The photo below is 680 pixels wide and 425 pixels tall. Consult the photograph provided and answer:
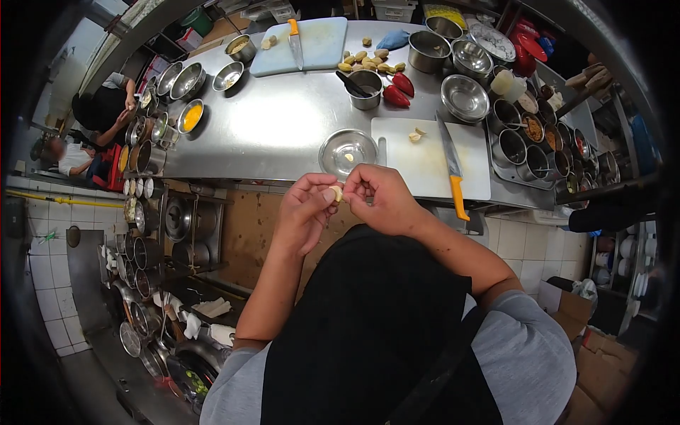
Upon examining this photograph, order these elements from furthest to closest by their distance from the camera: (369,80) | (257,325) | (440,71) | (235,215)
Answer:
(235,215) → (440,71) → (369,80) → (257,325)

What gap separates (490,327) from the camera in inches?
6.57

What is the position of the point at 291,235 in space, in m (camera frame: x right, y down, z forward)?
(-0.071, 0.033, 0.314)

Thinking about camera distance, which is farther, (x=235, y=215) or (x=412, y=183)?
(x=235, y=215)

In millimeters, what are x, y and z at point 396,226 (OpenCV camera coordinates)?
(80, 18, 302)

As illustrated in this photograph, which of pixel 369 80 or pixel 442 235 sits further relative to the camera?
pixel 369 80

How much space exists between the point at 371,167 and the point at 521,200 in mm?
670

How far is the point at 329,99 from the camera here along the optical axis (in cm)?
69.2

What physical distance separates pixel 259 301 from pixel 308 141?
1.738ft

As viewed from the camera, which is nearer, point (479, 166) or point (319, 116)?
point (479, 166)

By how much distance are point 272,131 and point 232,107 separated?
0.26m

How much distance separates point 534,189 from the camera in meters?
0.57

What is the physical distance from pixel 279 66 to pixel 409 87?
1.659 feet

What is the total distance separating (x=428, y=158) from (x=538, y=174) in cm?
45.3

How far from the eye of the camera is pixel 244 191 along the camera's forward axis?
168.9cm

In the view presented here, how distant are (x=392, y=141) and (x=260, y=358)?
0.65 m

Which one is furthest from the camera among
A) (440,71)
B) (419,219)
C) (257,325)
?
(440,71)

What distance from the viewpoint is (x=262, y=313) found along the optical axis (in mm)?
349

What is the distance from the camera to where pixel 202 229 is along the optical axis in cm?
144.9

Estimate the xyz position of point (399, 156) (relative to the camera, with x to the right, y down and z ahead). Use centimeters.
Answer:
(18.6, -17.6, 64.6)

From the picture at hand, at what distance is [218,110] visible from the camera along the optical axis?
77.3 centimetres

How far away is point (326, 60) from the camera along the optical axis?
671 mm

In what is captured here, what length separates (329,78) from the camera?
0.69 m
